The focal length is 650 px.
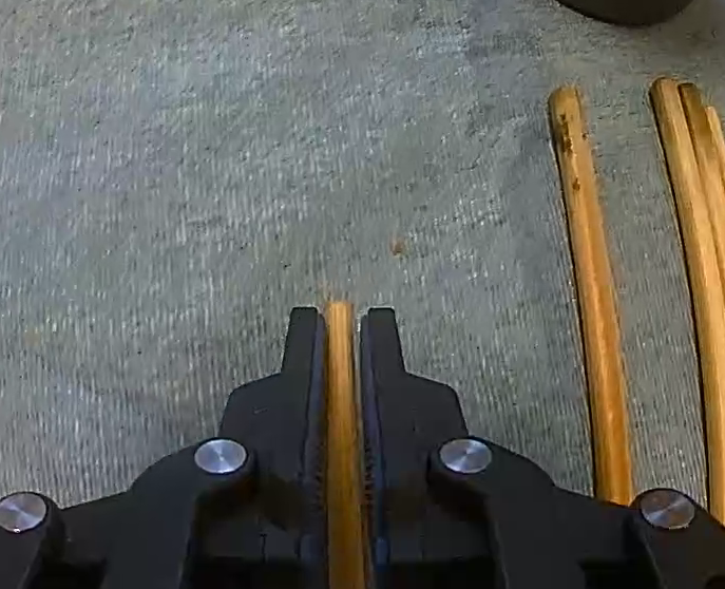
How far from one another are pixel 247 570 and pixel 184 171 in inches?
3.34

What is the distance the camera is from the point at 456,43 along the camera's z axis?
0.14 m

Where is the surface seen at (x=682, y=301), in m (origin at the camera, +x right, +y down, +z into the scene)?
(0.073, 0.004, 0.137)

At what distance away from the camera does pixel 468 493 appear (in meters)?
0.08

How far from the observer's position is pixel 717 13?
0.522ft

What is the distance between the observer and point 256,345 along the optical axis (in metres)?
0.12

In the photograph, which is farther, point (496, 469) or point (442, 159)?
point (442, 159)

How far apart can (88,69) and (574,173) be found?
0.368ft

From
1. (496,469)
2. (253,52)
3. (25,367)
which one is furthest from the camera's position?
(253,52)

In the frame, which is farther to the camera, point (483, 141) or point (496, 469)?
point (483, 141)

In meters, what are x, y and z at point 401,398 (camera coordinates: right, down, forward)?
(0.006, 0.016, 0.096)

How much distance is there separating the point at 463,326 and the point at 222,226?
0.05 meters

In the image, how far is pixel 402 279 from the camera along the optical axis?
0.13 m

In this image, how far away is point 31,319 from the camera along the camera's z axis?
0.12m

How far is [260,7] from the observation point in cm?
13.9

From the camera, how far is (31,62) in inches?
5.07

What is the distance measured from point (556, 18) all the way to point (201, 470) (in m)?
0.14
